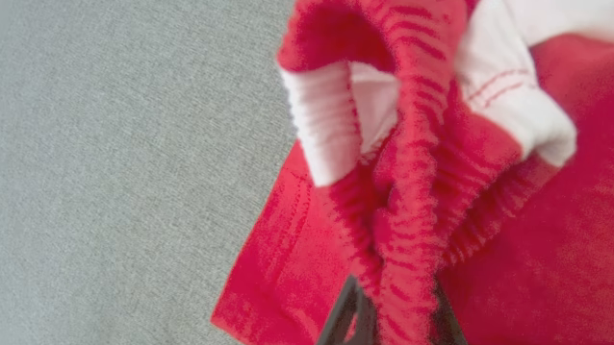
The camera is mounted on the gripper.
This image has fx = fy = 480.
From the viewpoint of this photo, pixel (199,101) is 10.0 in away.
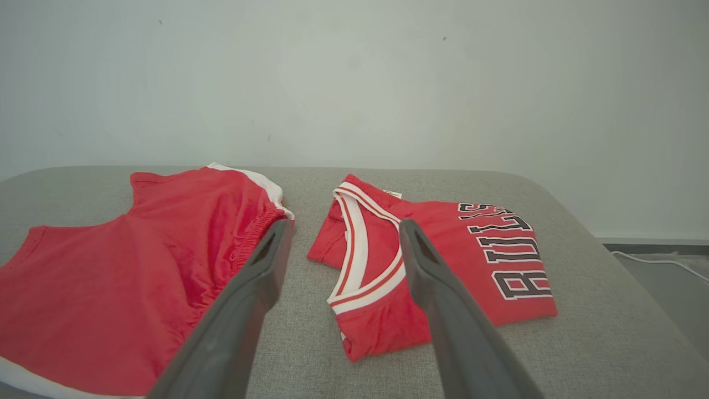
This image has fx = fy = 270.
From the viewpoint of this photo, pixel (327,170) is 18.9 in away.
